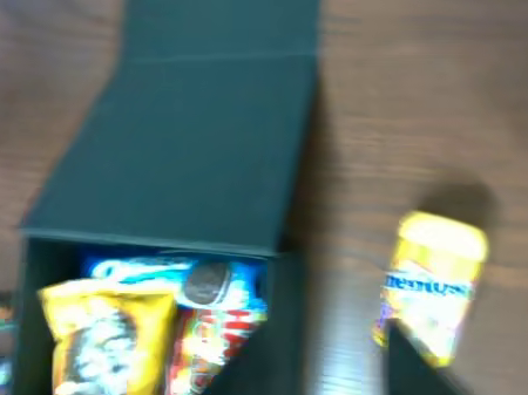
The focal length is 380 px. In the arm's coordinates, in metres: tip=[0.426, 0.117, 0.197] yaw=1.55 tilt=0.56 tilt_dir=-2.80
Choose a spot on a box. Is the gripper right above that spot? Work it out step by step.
Box: pixel (171, 179)
Spot straight below the gripper: (379, 276)
Error right in the picture ≈ -0.145 m
Error up in the picture ≈ 0.071 m
Picture right, in the arm's axes = (cos(yaw), sin(yaw)) = (cos(1.55), sin(1.55)) = (0.021, 1.000)
Picture up, in the arm's axes = (-sin(yaw), cos(yaw)) = (-1.000, 0.021)
Move = error right · picture right + error up · picture up = -0.145 · (0.021, 1.000) + 0.071 · (-1.000, 0.021) = (-0.074, -0.144) m
Goal = tip + move = (0.426, 0.117) + (-0.074, -0.144) = (0.352, -0.027) m
Distance to move = √((-0.074)² + (-0.144)²) = 0.162 m
Lined up (within 0.02 m)? 0.162 ≥ 0.02, so no
